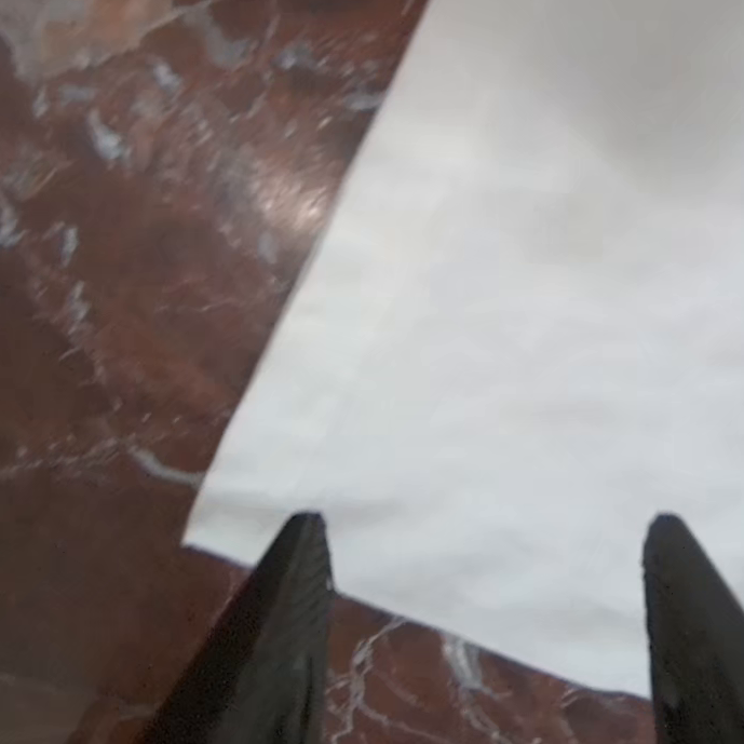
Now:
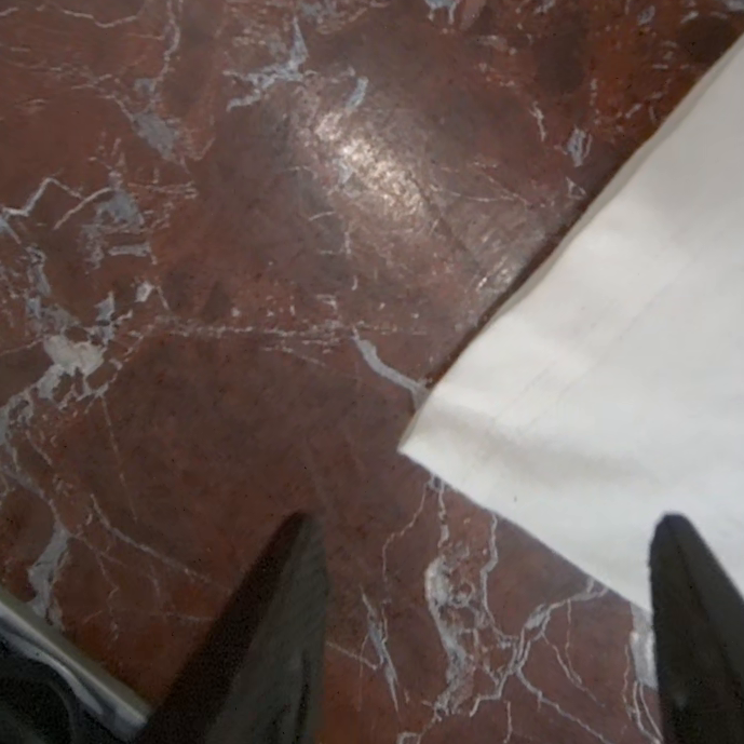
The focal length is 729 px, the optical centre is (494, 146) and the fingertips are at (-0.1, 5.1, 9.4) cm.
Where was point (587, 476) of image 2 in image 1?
[356, 524]
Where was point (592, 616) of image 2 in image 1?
[406, 639]
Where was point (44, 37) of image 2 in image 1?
out of view
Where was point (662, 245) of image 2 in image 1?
[356, 315]
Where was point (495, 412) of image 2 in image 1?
[263, 488]
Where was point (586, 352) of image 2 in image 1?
[320, 419]
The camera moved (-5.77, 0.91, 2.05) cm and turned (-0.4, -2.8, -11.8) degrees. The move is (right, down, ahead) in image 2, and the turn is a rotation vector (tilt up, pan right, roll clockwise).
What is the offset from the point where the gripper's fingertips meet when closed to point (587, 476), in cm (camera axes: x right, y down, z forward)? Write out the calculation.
Same point in image 1: (356, 524)
Lens distortion: small
With the camera's turn undone = (356, 524) rotated by (0.4, 2.8, 11.8) degrees = (320, 482)
Parallax in x = 320 - 587 = -267 px
Pixels from centre = 320 - 494 = -174 px
Depth = (focal length * move right - pixels from centre * move ahead) / parallax = (729 * (-5.77) - (-174) * 2.05) / (-267) = (-4206.33 - (-356.7)) / (-267) = -3849.63 / (-267) = 14.4 cm
Right of the camera ~ 1.8 cm
Down from the camera ~ 6.1 cm
Offset = (right, down, depth) - fingertips = (1.8, 6.1, 14.4) - (-0.1, 5.1, 9.4) = (1.9, 1.0, 5.0) cm
Between the fingers? no
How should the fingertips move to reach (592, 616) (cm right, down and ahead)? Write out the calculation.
Same point in image 1: (406, 639)
Lens distortion: small
With the camera's turn undone = (406, 639) rotated by (0.4, 2.8, 11.8) degrees = (345, 603)
Parallax in x = 345 - 592 = -247 px
Pixels from centre = 345 - 494 = -149 px
Depth = (focal length * move right - pixels from centre * move ahead) / parallax = (729 * (-5.77) - (-149) * 2.05) / (-247) = (-4206.33 - (-305.45)) / (-247) = -3900.88 / (-247) = 15.8 cm
Right of the camera ~ 2.1 cm
Down from the camera ~ 9.5 cm
Offset = (right, down, depth) - fingertips = (2.1, 9.5, 15.8) - (-0.1, 5.1, 9.4) = (2.2, 4.4, 6.4) cm
Between the fingers? no
